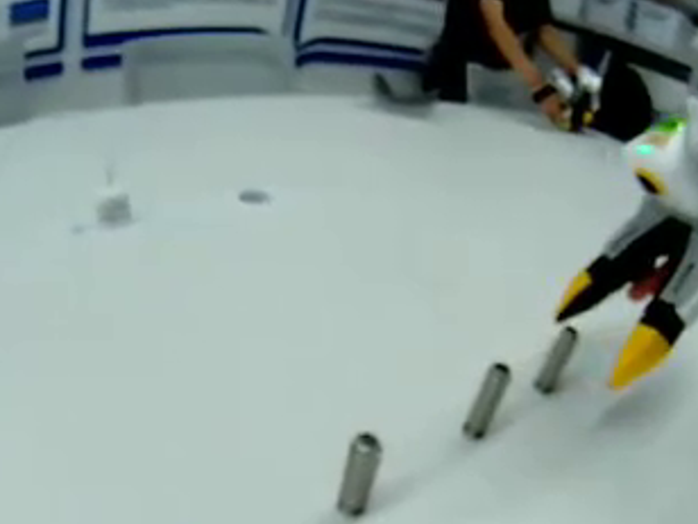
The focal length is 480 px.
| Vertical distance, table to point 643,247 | 11.5 centimeters |
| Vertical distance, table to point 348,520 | 0.0 centimeters |
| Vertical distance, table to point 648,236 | 12.6 centimeters |
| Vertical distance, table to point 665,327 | 9.3 centimeters |
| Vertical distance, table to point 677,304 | 10.7 centimeters |
